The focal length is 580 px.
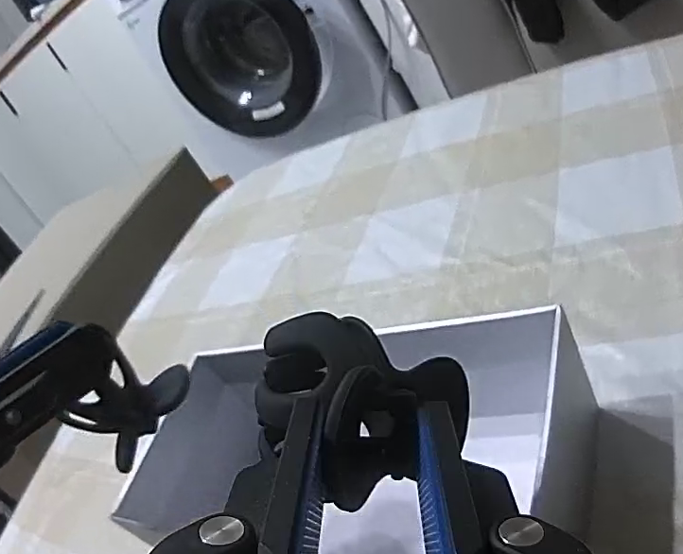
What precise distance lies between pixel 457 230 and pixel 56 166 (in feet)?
6.958

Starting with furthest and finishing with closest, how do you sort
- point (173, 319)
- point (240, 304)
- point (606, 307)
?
point (173, 319), point (240, 304), point (606, 307)

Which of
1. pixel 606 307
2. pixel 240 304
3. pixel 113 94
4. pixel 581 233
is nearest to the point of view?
pixel 606 307

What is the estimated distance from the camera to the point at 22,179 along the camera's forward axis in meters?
2.206

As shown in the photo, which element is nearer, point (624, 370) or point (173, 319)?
point (624, 370)

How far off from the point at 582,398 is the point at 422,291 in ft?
0.512

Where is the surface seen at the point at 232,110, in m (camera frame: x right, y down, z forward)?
(-0.298, -0.448, 1.512)

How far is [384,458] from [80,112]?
6.651 ft

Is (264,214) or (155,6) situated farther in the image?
(155,6)

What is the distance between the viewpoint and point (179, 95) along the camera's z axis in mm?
1546

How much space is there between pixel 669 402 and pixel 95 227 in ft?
2.139

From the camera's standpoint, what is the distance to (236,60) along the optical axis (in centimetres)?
148.7

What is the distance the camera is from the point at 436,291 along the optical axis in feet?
1.103

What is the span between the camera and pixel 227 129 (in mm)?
1575

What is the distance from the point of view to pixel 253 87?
1491mm

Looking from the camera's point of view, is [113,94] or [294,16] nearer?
[294,16]

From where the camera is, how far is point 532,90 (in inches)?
17.95

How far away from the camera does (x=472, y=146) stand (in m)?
0.440

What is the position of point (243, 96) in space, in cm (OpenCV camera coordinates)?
(-26.6, -48.1, 149.9)

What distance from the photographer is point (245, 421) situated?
30.2cm

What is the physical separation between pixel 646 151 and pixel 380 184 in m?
0.215

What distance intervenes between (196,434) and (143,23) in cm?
143.5

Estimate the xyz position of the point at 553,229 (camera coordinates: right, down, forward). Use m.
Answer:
(0.122, -0.027, 0.320)
